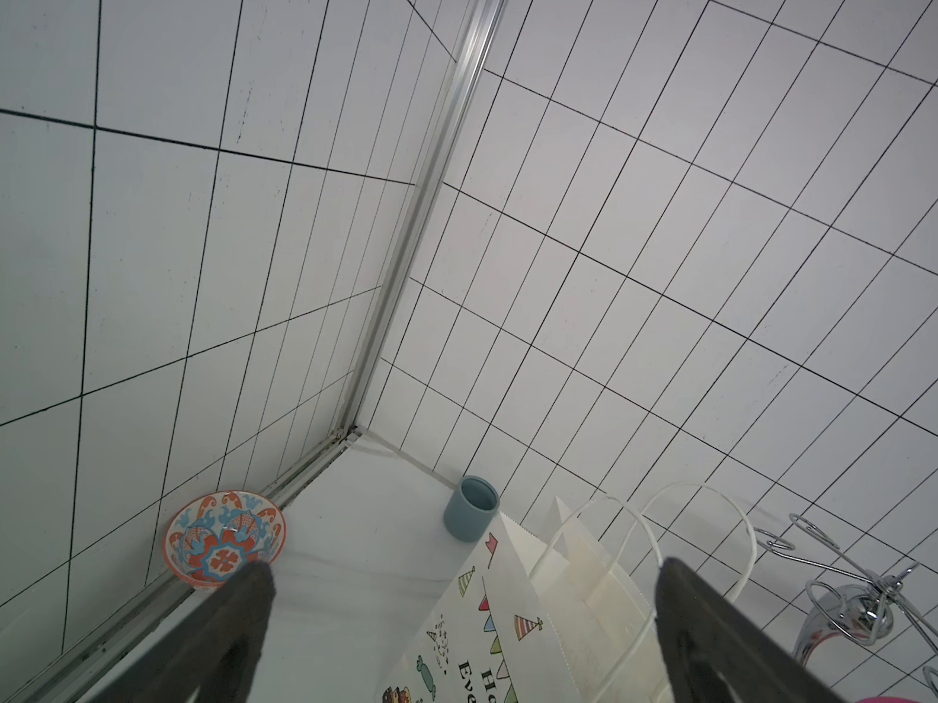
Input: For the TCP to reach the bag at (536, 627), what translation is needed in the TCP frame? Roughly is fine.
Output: 6 centimeters to the right; 19 centimeters down; 10 centimeters forward
